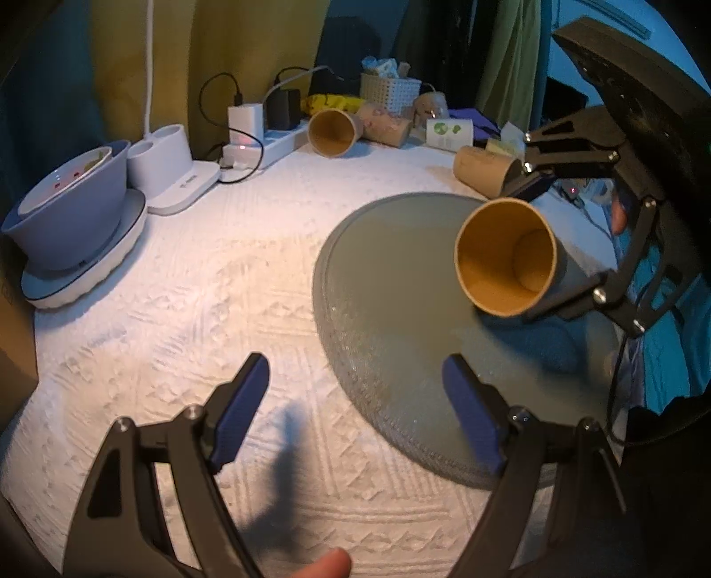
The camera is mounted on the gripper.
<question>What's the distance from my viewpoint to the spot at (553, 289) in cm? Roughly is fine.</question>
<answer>About 13 centimeters.</answer>
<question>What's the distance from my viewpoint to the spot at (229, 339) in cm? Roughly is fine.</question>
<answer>About 15 centimeters.</answer>
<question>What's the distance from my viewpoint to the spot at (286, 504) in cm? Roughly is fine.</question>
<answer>About 10 centimeters.</answer>
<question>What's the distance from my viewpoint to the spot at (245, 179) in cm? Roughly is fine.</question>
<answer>About 30 centimeters.</answer>
